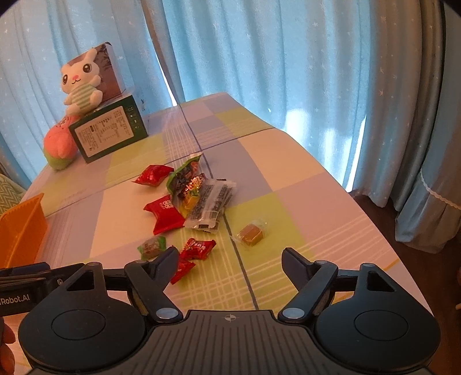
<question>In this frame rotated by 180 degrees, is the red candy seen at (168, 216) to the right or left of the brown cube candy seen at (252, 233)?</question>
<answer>Right.</answer>
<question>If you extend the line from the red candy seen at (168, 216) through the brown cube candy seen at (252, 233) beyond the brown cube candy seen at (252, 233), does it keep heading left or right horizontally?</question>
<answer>Right.</answer>
